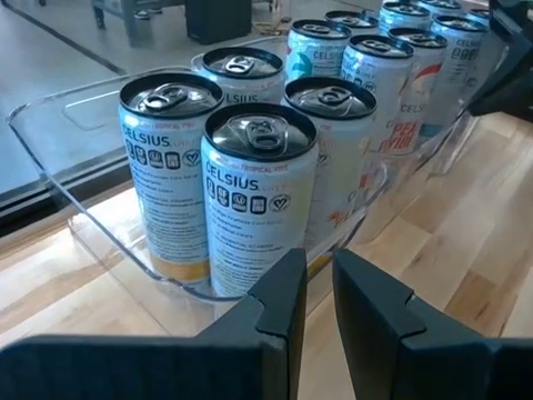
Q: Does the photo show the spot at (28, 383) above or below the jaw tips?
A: Below
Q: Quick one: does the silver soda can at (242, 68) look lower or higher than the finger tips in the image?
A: Higher
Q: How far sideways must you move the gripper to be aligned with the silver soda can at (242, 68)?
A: Left: 4.2 cm
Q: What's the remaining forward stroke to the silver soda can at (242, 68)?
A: 15.0 cm
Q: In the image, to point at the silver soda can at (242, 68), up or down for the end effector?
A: Up
